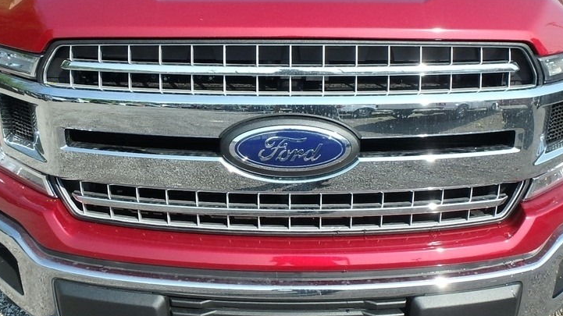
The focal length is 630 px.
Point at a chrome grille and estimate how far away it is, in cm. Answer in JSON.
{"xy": [292, 69], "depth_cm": 171.5}
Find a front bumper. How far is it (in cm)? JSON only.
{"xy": [163, 296], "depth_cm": 182.9}
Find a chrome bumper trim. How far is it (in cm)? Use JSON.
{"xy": [287, 285], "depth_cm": 180.0}
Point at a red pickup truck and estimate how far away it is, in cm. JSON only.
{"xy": [288, 119], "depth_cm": 172.1}
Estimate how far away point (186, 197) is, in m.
1.87
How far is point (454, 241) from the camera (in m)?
1.87
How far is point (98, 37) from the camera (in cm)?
174.3
